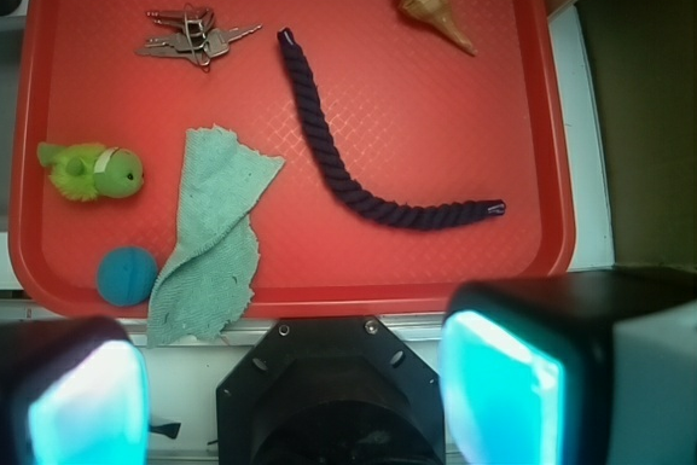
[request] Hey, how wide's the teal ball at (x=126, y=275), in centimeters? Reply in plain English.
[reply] Edge to edge, the teal ball at (x=126, y=275) spans 3.8 cm.
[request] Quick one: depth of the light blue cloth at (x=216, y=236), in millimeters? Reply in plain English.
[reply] The range from the camera to the light blue cloth at (x=216, y=236) is 277 mm.
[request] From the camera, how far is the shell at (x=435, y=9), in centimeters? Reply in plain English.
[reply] Relative to the camera, the shell at (x=435, y=9) sits at a depth of 28.7 cm.
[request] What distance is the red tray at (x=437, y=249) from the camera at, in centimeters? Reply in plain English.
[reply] The distance between the lens and the red tray at (x=437, y=249) is 28.4 cm.
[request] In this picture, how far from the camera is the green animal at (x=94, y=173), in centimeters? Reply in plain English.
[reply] The green animal at (x=94, y=173) appears at a camera distance of 25.9 cm.
